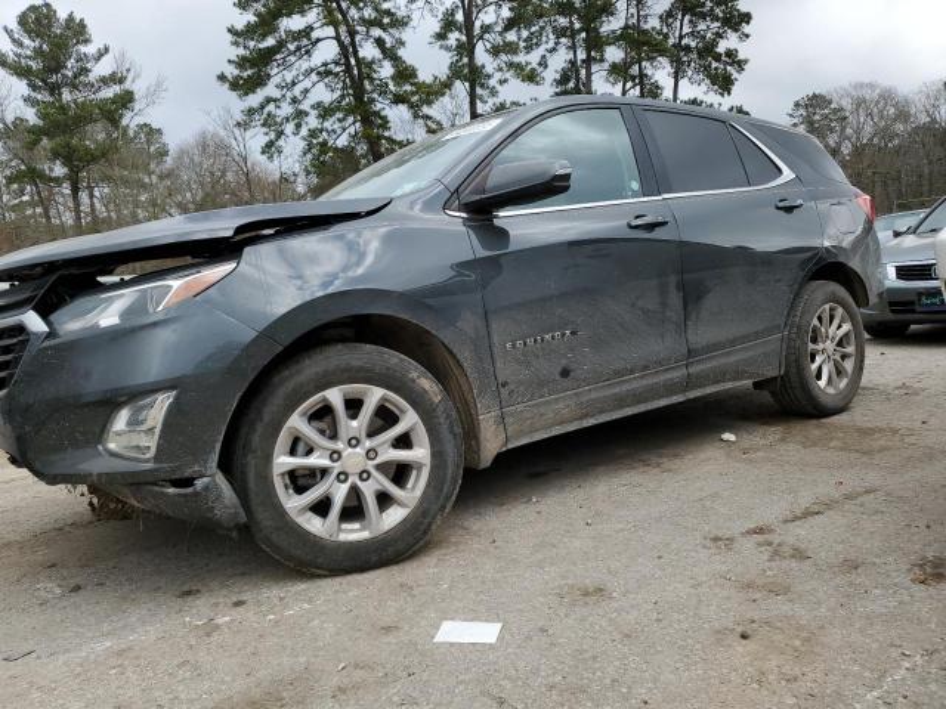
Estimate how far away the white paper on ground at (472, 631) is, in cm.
233.2
